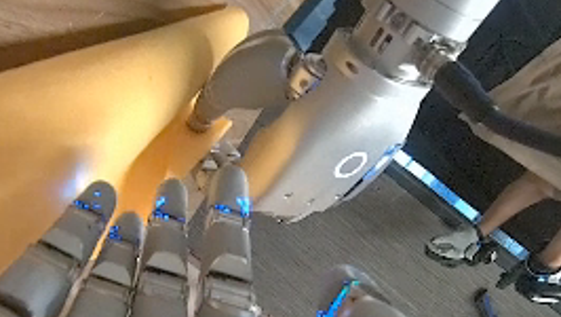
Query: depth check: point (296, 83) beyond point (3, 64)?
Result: Yep
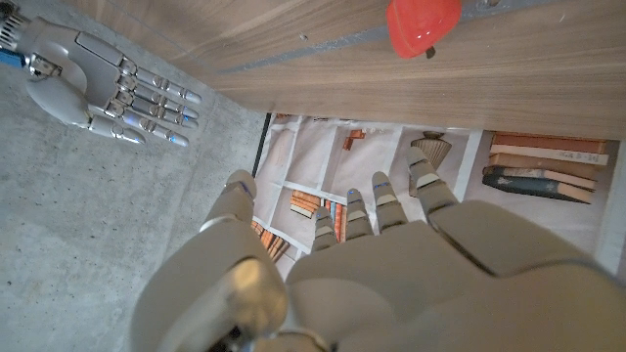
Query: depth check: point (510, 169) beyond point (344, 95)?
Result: Nope
